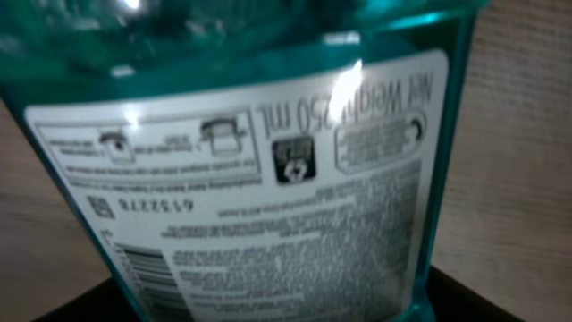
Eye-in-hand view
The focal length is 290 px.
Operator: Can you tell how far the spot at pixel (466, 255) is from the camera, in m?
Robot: 0.096 m, roughly.
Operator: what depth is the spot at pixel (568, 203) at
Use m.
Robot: 0.086 m or so.
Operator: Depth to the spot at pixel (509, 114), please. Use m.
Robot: Roughly 0.072 m from the viewpoint.
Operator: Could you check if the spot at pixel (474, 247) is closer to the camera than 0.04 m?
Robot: No.
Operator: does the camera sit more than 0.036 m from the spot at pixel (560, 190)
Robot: Yes.
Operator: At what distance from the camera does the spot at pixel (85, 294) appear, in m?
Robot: Estimated at 0.065 m.
